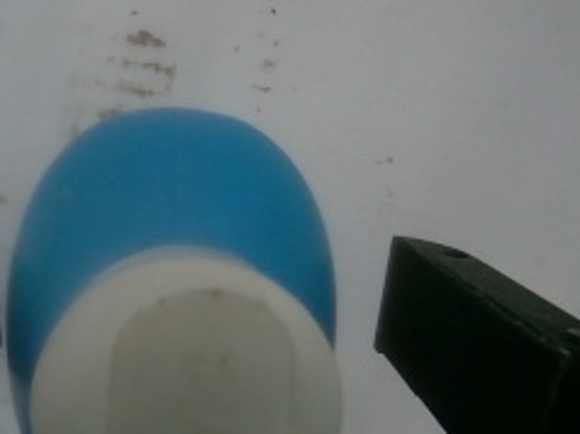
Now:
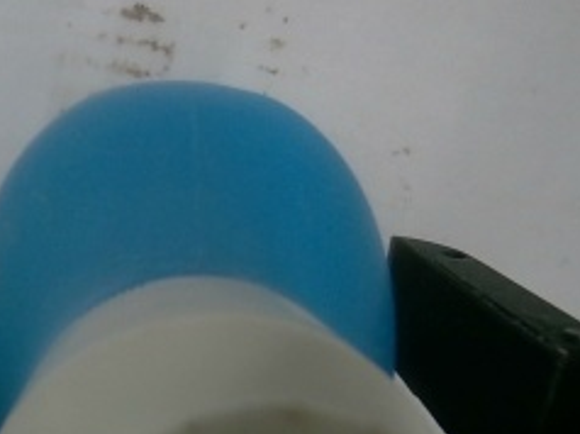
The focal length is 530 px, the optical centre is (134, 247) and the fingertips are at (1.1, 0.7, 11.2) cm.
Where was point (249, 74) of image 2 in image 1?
[243, 92]
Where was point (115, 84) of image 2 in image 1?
[122, 104]
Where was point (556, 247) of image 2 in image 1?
[533, 247]
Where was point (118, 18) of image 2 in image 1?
[124, 43]
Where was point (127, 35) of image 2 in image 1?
[133, 58]
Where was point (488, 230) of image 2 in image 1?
[468, 232]
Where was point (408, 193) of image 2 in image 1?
[391, 199]
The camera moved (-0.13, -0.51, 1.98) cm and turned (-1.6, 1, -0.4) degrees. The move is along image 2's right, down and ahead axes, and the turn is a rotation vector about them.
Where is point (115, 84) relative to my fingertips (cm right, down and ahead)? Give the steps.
In image 1: (122, 104)
Lens distortion: small
Corrected for the turn = (122, 104) rotated by (1.6, -1, 0.4) degrees = (114, 88)
Shift in y = 88 - 84 = 4 px, too small to triangulate
Estimated depth ≈ 20.8 cm
Right of the camera = (x - centre x) * depth / focal length = (115 - 134) * 20.8 / 530 = -0.7 cm
Down from the camera = (y - centre y) * depth / focal length = (84 - 247) * 20.8 / 530 = -6.4 cm
Offset = (right, down, depth) - fingertips = (-0.7, -6.4, 20.8) - (1.1, 0.7, 11.2) = (-1.8, -7.1, 9.6) cm
Between the fingers? no
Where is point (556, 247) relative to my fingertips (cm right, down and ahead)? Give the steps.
In image 1: (533, 247)
Lens distortion: small
Corrected for the turn = (533, 247) rotated by (1.6, -1, 0.4) degrees = (519, 235)
Shift in x = 519 - 556 = -37 px
Pixels from centre = 519 - 134 = 385 px
Depth = (focal length * move right - pixels from centre * move ahead) / shift = (530 * (-0.13) - 385 * 1.98) / (-37) = (-68.9 - 762.3) / (-37) = -831.2 / (-37) = 22.5 cm
Right of the camera ≈ 18.2 cm
Down from the camera ≈ 0.0 cm
Offset = (right, down, depth) - fingertips = (18.2, 0.0, 22.5) - (1.1, 0.7, 11.2) = (17.1, -0.7, 11.3) cm
Between the fingers? no
